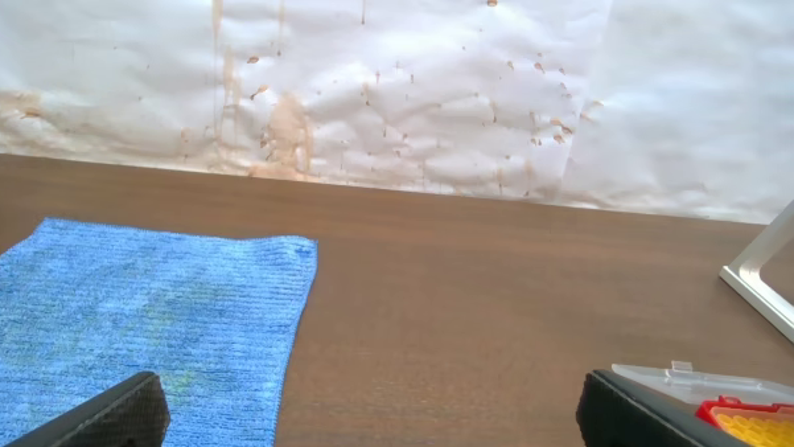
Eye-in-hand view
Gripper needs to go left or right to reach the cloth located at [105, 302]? That's left.
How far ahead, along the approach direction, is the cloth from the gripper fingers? The cloth is 0.213 metres ahead.
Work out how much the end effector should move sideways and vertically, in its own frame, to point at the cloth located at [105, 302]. It's 0.232 metres to the left and 0.134 metres down in the gripper's frame.
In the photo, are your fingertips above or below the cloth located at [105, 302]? The fingertips appear below the cloth located at [105, 302] in the photo.
